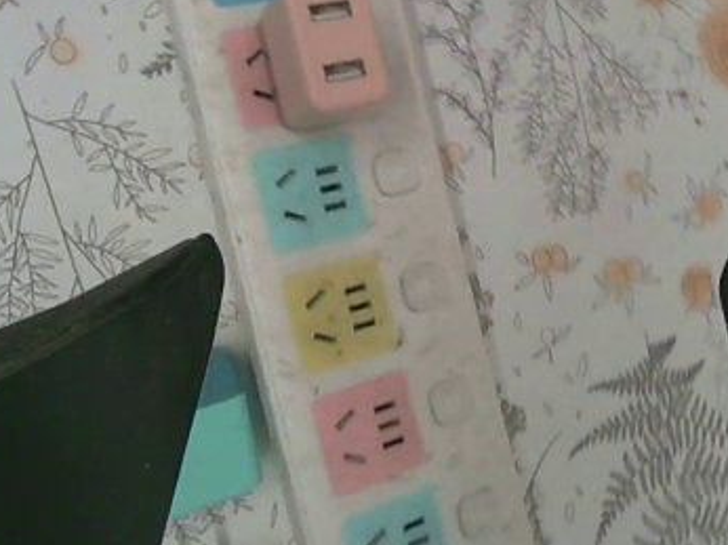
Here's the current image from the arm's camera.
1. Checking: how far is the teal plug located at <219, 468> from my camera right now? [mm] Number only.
264
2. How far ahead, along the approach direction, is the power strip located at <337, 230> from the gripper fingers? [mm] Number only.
81
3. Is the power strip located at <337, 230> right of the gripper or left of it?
left
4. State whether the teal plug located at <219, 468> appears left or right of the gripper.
left
